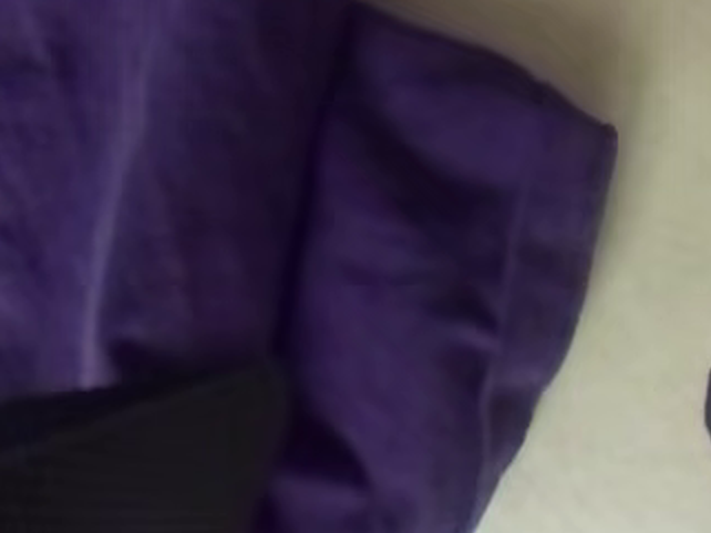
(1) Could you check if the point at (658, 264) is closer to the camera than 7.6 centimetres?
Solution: No
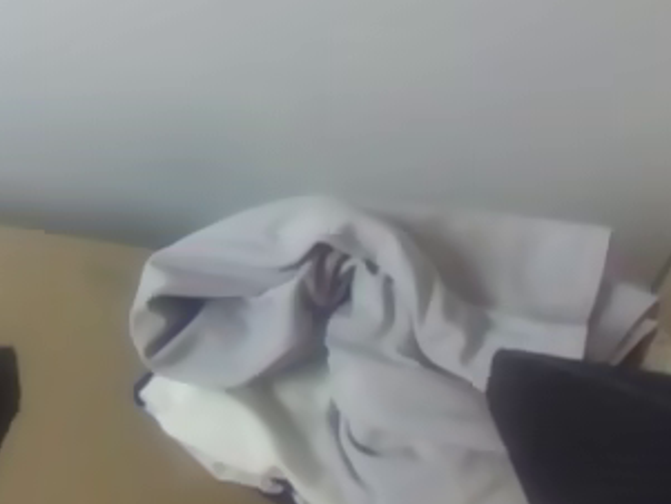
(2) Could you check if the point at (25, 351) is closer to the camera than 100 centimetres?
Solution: Yes
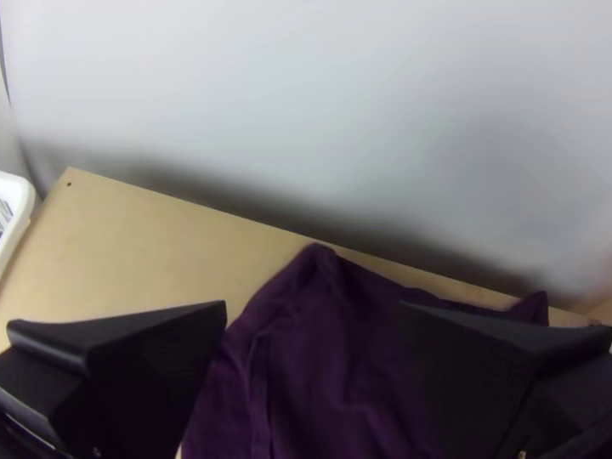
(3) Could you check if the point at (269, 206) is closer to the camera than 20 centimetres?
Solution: No
